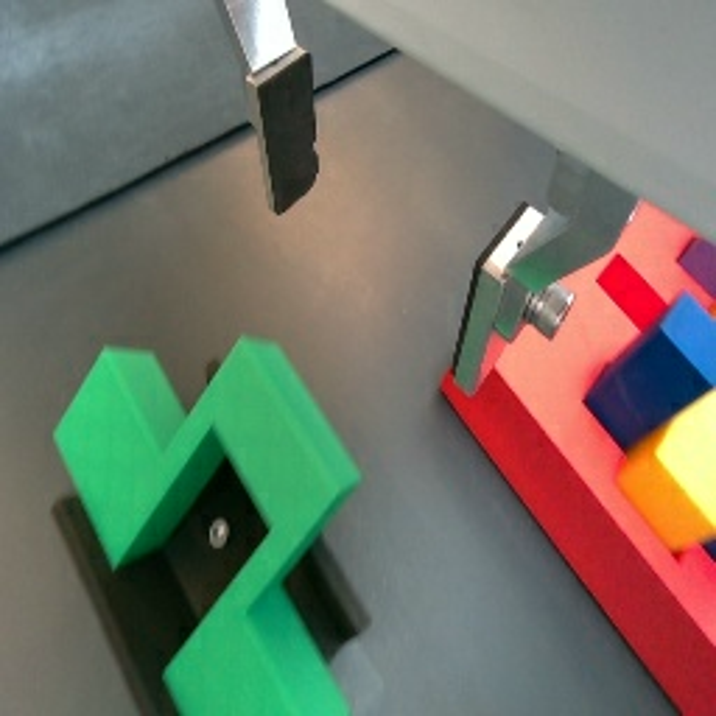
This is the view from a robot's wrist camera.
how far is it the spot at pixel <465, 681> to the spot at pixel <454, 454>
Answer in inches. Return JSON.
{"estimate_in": 3.8}
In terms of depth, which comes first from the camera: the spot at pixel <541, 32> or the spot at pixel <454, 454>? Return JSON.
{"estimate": "spot at pixel <541, 32>"}
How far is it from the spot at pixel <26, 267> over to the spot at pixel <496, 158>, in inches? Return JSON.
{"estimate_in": 14.7}
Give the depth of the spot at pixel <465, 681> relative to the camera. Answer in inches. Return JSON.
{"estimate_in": 9.0}
